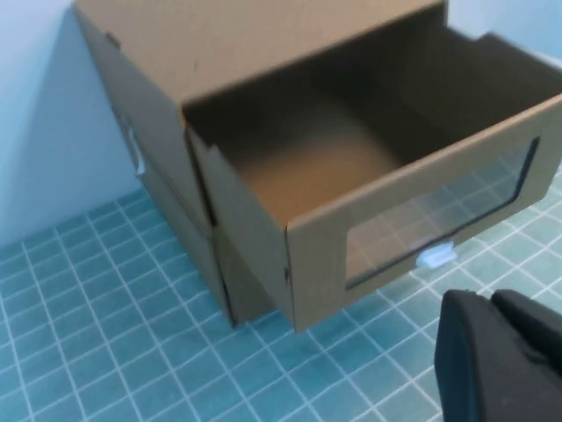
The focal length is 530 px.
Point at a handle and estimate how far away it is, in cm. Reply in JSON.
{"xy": [435, 255], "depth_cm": 45.8}
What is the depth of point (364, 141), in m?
0.596
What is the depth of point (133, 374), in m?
0.553
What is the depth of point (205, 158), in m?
0.415
